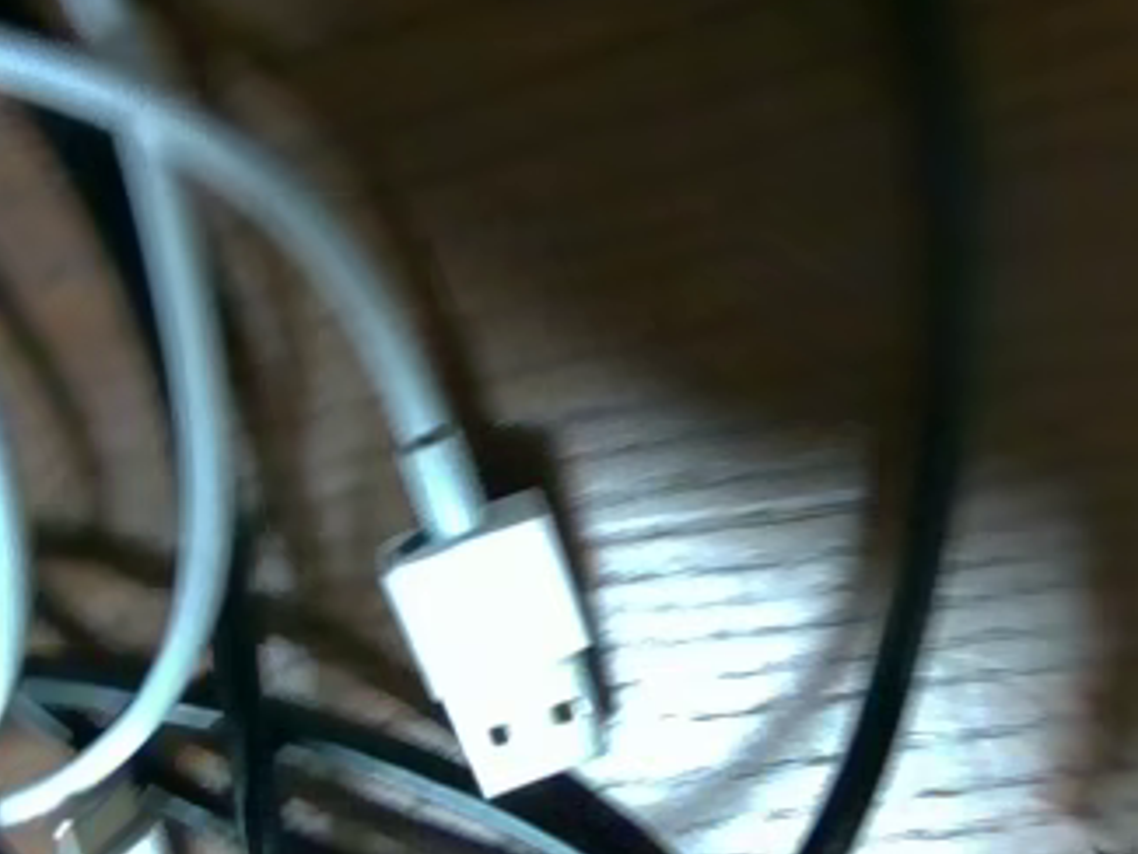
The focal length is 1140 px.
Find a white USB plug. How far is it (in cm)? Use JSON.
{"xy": [481, 586], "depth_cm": 9.9}
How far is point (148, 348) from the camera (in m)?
0.10
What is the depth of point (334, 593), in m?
0.11
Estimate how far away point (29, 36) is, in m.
0.09
